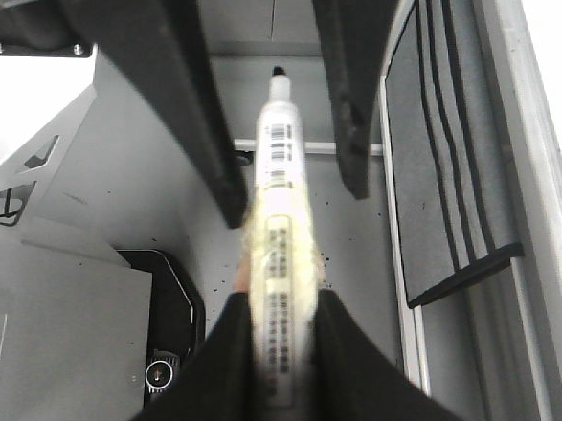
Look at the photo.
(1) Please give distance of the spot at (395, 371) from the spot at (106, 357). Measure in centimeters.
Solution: 73.5 cm
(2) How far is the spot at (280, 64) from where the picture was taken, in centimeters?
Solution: 134.3 cm
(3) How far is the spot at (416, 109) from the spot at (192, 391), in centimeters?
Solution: 61.2 cm
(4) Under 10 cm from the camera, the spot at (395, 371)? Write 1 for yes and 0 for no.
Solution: 1
